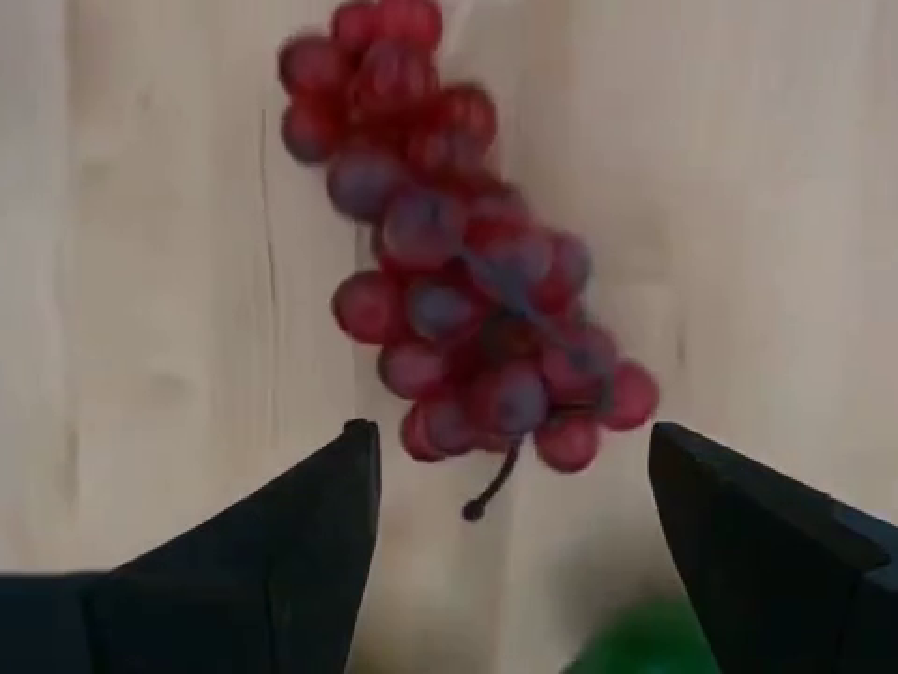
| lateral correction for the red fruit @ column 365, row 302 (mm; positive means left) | +34 |
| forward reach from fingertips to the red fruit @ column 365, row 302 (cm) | 3.7 |
